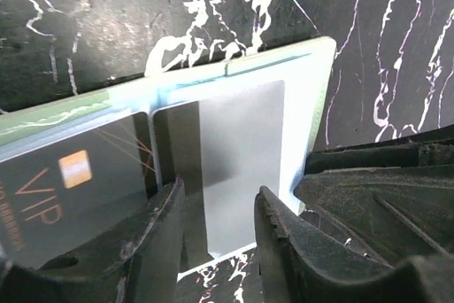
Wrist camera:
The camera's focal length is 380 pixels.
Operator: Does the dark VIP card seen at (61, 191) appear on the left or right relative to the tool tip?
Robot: left
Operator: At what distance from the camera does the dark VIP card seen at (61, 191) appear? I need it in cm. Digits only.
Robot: 11.8
